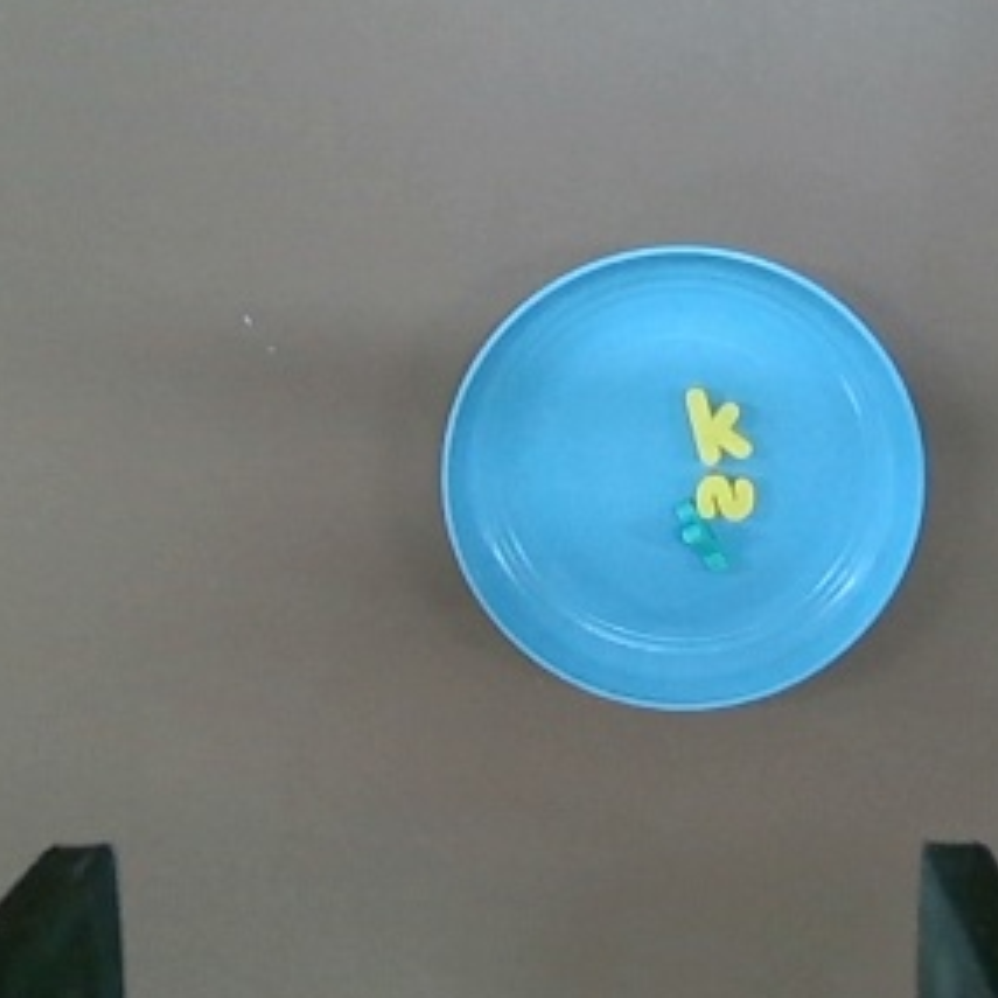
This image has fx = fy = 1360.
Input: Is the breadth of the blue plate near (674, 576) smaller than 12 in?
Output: Yes
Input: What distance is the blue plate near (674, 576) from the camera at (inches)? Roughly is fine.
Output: Approx. 23 in
